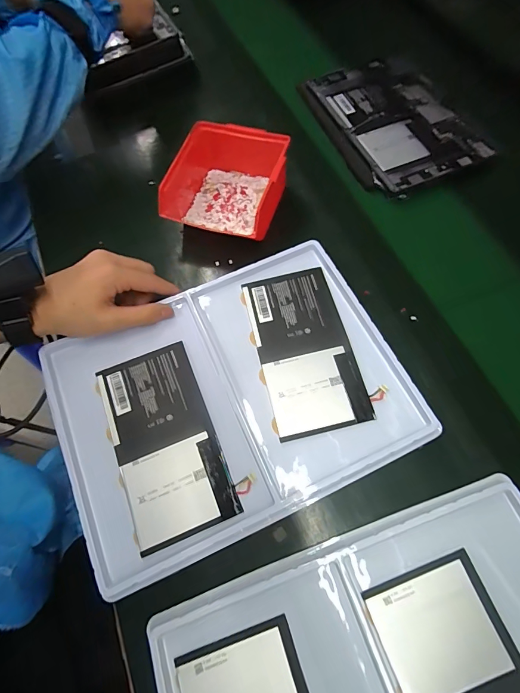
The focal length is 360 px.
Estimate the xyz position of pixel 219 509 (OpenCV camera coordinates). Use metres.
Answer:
(-0.035, 0.142, 0.317)

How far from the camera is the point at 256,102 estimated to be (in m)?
0.574

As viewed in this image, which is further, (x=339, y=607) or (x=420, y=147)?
(x=420, y=147)

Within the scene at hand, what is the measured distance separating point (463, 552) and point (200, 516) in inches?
8.58

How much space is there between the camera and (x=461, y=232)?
49.7 cm

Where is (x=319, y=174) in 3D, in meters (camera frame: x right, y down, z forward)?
(0.080, -0.230, 0.486)

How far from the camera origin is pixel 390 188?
0.456 m

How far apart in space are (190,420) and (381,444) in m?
0.178

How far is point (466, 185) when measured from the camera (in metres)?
0.477

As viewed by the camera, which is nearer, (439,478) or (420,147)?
(439,478)

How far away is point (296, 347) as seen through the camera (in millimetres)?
370

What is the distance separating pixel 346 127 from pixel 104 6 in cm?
33.0

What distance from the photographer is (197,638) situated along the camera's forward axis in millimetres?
287

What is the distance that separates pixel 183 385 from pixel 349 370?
16.4 centimetres

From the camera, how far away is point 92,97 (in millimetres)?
557

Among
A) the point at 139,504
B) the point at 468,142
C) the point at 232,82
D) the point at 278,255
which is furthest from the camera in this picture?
the point at 232,82

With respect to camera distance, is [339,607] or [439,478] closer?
[339,607]

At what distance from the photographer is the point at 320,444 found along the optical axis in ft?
1.104

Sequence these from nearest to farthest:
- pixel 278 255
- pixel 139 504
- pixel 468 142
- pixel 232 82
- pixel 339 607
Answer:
pixel 339 607
pixel 139 504
pixel 278 255
pixel 468 142
pixel 232 82

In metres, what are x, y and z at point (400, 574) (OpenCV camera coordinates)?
(0.114, 0.184, 0.295)

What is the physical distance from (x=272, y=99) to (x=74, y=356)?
1.574ft

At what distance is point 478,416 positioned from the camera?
1.137ft

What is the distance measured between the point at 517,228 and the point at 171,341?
472 mm
